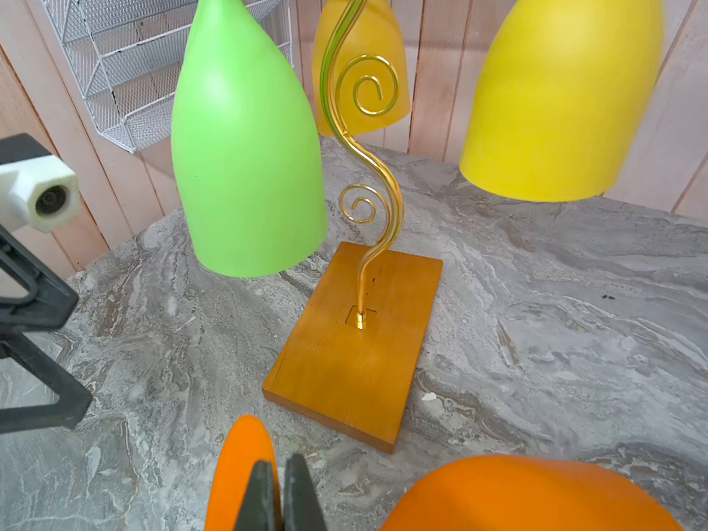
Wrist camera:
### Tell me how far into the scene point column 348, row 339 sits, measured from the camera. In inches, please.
Approximately 14.3 in.

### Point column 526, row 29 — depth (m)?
Its depth is about 0.201 m.

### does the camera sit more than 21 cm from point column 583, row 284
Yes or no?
Yes.

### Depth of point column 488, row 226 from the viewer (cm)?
52.2 cm, roughly.

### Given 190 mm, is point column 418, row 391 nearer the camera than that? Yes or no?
No.

